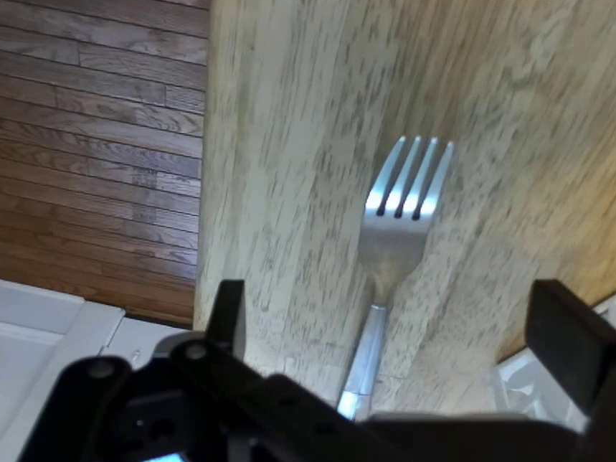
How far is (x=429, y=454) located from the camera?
8.8 centimetres

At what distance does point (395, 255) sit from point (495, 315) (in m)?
0.06

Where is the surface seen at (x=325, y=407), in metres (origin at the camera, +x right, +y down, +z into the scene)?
(0.003, 0.030, 0.090)

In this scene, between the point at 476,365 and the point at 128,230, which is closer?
the point at 476,365

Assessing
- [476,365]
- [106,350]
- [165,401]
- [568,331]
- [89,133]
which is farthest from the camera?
[106,350]

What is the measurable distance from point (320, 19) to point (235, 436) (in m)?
0.13

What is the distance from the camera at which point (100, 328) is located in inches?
66.11

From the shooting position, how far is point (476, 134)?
0.612 feet

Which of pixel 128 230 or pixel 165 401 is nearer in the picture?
pixel 165 401

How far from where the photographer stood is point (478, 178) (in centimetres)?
19.7

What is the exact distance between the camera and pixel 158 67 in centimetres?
119.8

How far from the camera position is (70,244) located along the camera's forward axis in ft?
5.17

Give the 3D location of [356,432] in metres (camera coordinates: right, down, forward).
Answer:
(0.008, 0.032, 0.083)

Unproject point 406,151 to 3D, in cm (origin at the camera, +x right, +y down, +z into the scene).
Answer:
(3.6, -2.9, 19.3)

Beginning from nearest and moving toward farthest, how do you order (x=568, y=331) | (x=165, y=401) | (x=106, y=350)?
(x=165, y=401) < (x=568, y=331) < (x=106, y=350)

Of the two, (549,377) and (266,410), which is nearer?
(266,410)

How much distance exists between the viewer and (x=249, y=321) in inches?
10.11

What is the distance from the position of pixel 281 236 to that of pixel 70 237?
151.0cm

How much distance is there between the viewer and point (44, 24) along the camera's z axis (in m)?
1.16

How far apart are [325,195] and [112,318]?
65.65 inches

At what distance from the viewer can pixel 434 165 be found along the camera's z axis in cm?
19.5

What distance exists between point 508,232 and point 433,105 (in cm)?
6.2

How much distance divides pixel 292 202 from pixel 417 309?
77mm
